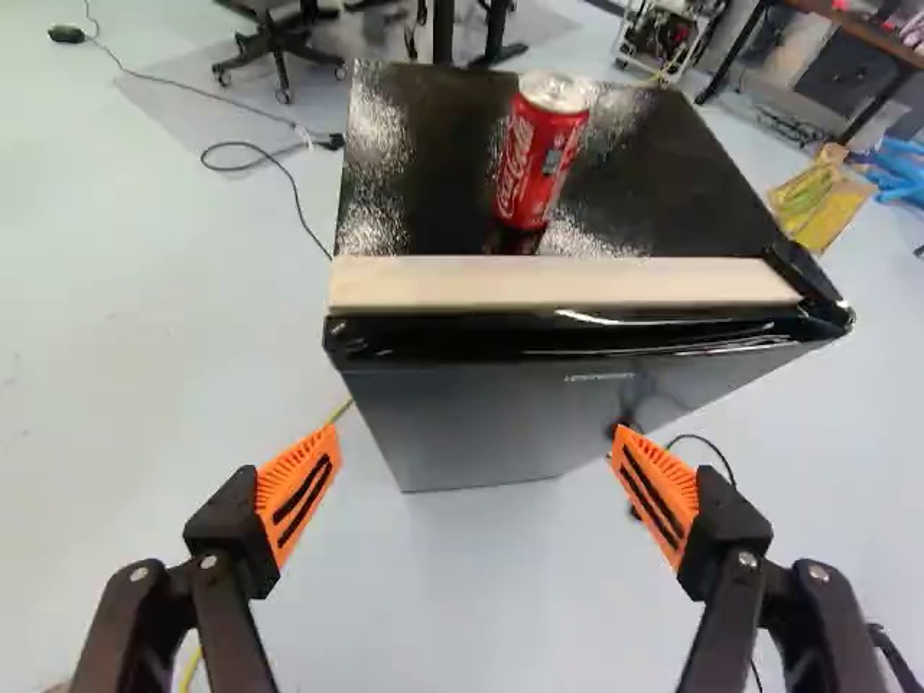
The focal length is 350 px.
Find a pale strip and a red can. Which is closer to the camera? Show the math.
Pale strip: at (563, 282), depth ≈ 31.5 cm
Red can: at (534, 162), depth ≈ 27.8 cm
Compare the depths: 27.8 < 31.5
Closer: red can
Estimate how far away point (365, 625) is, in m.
0.788
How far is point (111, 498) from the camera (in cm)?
82.5
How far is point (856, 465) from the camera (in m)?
1.176
